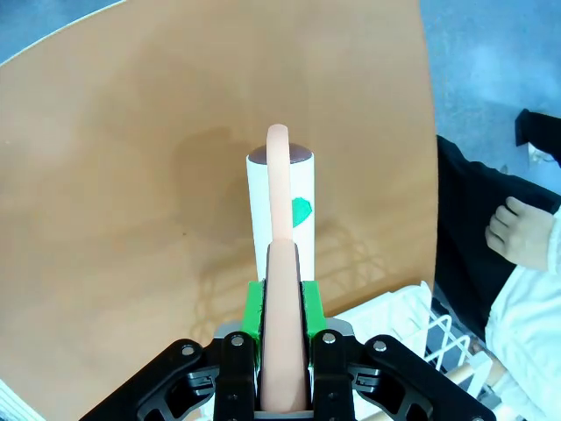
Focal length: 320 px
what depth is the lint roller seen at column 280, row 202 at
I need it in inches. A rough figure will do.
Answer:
6
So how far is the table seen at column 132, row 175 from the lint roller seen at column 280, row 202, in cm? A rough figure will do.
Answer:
13
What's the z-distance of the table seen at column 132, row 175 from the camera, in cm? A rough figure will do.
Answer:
22
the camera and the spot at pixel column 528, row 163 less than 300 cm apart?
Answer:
yes
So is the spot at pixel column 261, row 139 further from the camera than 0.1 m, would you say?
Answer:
yes
